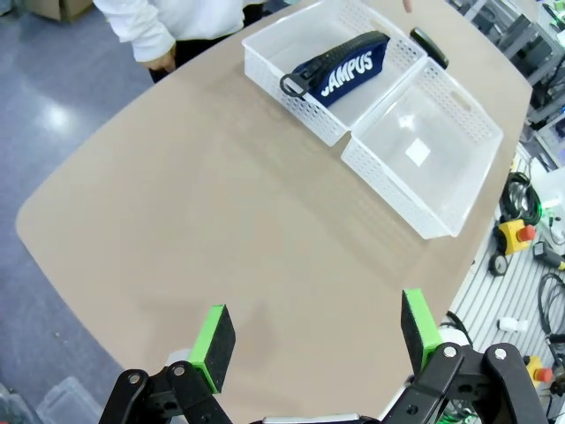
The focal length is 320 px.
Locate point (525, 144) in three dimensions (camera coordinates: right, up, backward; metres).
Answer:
(1.816, 0.545, -1.885)

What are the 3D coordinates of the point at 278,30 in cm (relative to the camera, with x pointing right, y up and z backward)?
(-1.0, 31.3, -47.6)

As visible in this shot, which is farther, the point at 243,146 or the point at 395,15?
the point at 395,15

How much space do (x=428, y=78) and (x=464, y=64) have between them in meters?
0.241

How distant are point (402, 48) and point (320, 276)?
0.465 metres

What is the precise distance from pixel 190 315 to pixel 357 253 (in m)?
0.250

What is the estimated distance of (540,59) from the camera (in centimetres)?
166.1

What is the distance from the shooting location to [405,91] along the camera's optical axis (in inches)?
22.15

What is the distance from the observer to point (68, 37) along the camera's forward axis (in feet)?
4.765

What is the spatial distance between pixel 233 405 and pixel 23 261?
1.352 metres

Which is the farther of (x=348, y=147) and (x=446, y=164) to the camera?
(x=446, y=164)

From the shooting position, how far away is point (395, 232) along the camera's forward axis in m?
0.480

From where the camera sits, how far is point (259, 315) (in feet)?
1.324

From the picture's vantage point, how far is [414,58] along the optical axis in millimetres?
542

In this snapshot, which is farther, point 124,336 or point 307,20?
point 307,20

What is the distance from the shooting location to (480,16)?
5.617ft

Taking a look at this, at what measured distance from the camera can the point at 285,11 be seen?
1.871 ft
